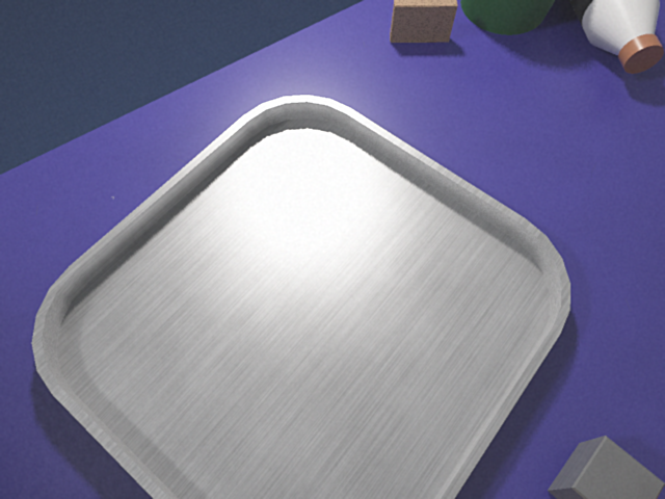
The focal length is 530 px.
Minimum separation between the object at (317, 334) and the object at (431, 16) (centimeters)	10 cm
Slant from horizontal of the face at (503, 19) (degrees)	83°
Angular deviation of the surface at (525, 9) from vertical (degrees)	6°
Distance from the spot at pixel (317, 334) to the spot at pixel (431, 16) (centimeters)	29 cm
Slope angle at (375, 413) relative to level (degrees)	0°
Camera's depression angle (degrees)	63°
